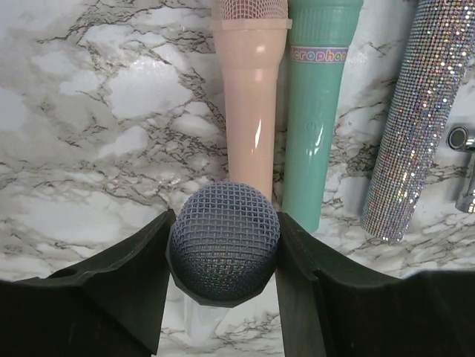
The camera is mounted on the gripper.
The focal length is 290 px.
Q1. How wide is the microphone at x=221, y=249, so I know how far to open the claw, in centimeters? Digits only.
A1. 5.5

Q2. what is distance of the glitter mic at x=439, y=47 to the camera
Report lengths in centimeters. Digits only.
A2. 18.7

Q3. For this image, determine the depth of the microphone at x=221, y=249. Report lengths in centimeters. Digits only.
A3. 11.7

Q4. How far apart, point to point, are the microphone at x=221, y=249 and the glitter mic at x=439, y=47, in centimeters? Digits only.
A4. 19.1

